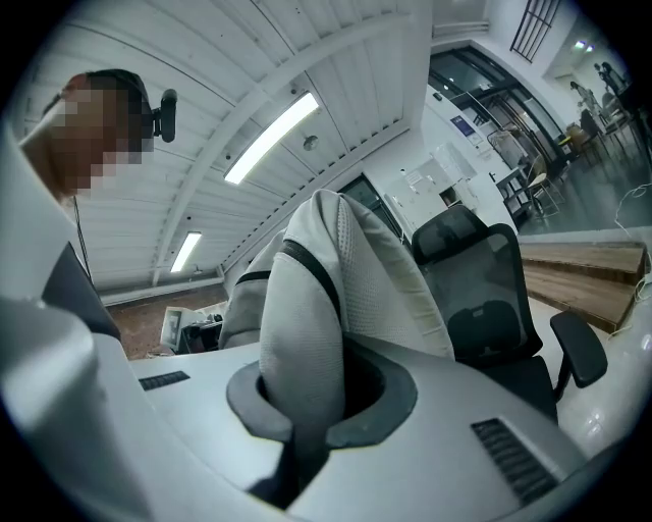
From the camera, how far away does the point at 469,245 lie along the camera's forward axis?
545mm

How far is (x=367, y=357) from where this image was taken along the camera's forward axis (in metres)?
0.070

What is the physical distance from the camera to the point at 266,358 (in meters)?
0.067

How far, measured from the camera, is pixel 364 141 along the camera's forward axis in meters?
2.385

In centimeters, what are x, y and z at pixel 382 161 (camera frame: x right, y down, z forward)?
(100.3, -168.6, 239.6)

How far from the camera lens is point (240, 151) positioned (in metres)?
1.490

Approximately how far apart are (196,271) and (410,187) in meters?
4.358

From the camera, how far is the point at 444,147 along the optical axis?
64.86 inches

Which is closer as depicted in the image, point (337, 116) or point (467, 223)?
point (467, 223)

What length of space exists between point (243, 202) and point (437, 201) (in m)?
2.963

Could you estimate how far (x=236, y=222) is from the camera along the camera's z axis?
273.4cm

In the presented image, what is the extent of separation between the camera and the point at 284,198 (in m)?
2.912

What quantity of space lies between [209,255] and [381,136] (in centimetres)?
444.5

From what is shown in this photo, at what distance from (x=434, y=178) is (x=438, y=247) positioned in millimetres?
1761

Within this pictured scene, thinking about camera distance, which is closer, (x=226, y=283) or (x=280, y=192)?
(x=280, y=192)

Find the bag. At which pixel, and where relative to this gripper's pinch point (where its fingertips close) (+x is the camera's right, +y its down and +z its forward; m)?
[305, 335], offset (-0.003, -0.014, -0.037)

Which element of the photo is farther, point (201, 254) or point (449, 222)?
point (201, 254)

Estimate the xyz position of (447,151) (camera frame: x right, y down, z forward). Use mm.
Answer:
(1787, -1540, 1637)
